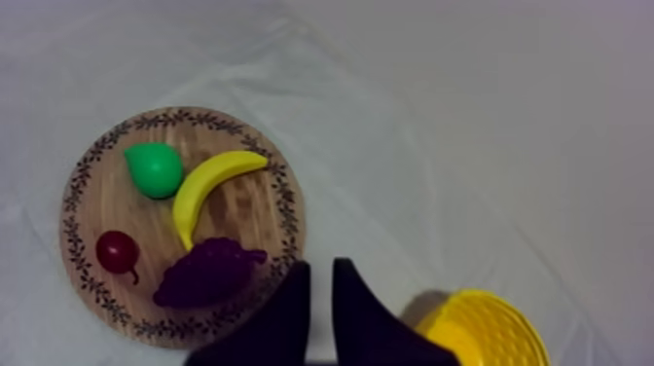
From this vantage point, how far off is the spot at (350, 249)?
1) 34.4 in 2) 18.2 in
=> 2
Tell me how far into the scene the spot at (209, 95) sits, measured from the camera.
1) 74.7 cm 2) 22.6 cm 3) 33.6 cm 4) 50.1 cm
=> 4
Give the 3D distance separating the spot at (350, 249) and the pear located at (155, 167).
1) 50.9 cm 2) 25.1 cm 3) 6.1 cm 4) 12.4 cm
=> 2
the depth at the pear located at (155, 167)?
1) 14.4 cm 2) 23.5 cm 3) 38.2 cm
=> 3
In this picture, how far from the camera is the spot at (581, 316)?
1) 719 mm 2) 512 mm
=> 2
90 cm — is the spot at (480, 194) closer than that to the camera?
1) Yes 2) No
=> 1
